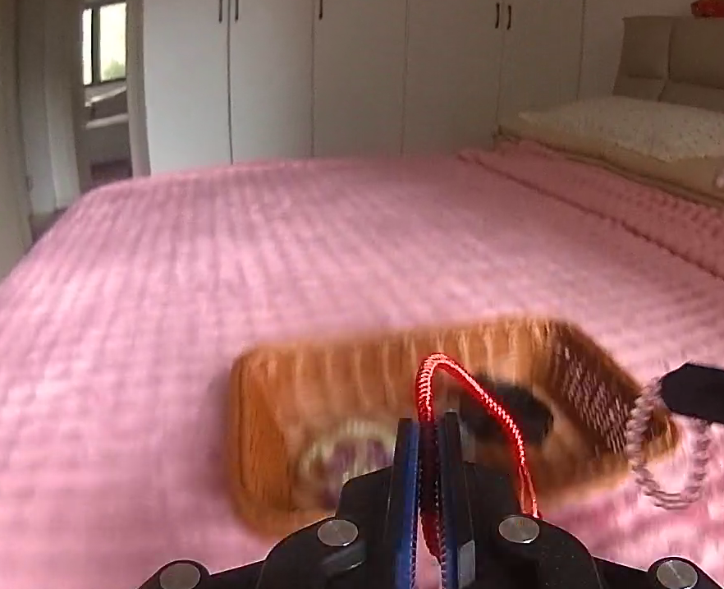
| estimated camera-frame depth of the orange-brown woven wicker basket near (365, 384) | 40.9 centimetres |
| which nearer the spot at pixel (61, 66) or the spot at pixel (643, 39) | The spot at pixel (643, 39) |
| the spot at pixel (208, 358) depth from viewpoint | 48.2 centimetres |
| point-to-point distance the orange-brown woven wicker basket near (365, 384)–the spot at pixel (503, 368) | 12.3 centimetres |
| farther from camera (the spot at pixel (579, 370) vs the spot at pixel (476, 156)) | The spot at pixel (476, 156) |
